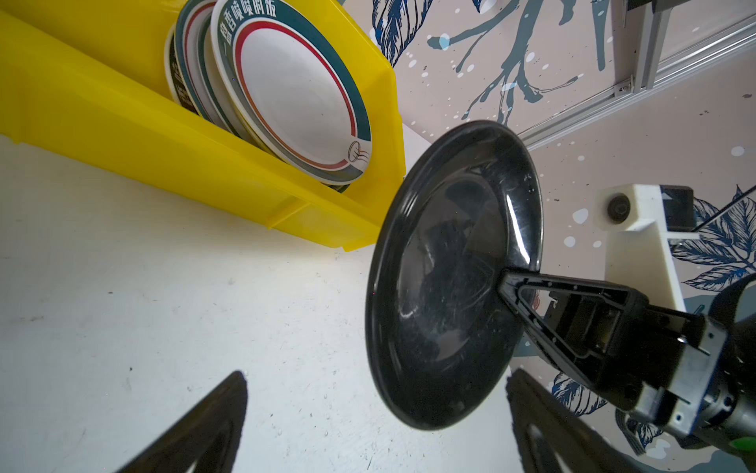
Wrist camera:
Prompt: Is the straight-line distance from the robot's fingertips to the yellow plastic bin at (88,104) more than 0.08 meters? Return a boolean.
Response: True

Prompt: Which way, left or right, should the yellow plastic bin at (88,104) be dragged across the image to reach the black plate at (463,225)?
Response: right

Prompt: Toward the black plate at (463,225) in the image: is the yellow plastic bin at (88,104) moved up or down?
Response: down

